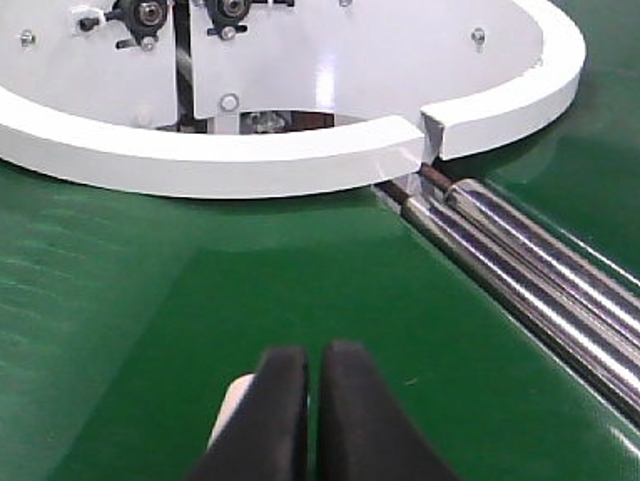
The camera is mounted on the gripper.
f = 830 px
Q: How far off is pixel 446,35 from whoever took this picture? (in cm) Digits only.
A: 102.5
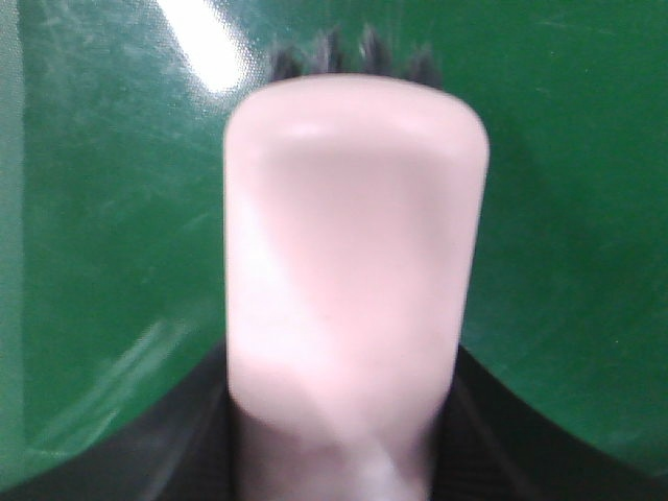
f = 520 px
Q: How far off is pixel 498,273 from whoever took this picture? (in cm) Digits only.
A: 21.4
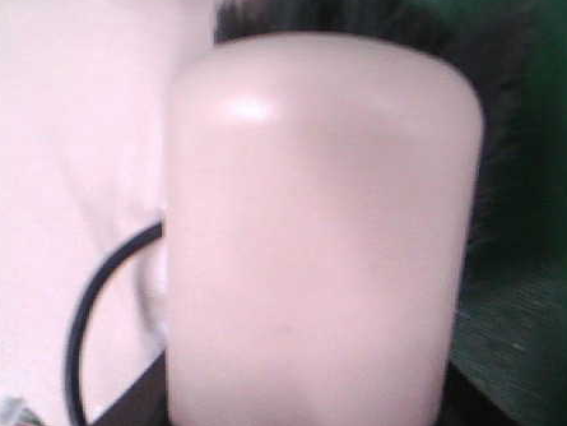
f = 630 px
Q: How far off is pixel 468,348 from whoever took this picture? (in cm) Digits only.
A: 15.1
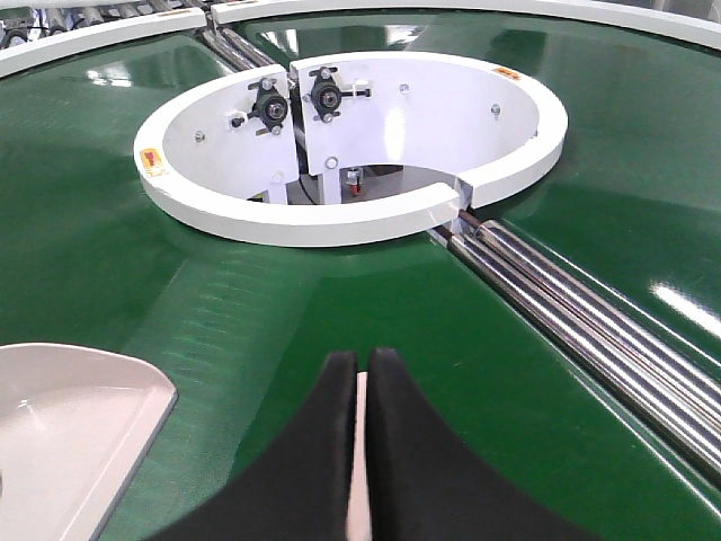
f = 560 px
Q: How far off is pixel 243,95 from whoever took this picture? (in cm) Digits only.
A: 100.8
